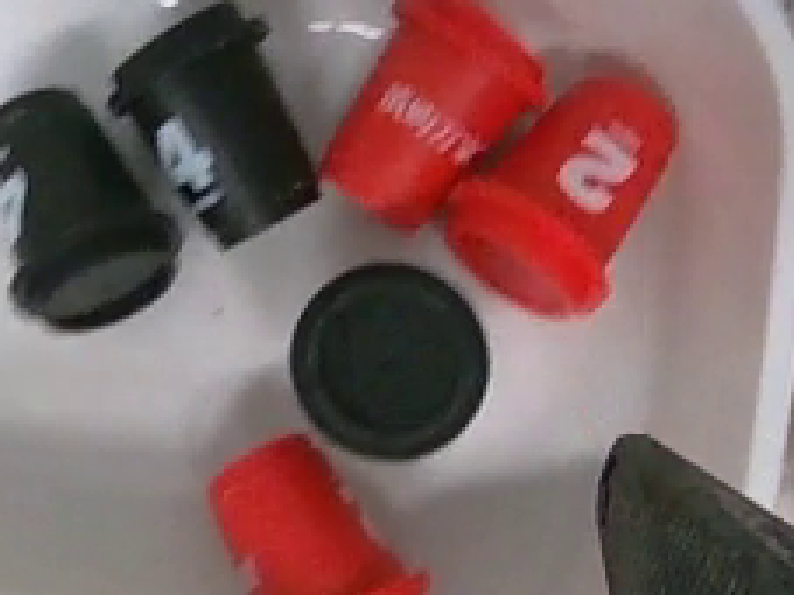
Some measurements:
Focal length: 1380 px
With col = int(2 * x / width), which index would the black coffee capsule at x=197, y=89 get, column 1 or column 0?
Column 0.
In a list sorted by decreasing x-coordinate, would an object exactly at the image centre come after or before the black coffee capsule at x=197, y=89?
Before.
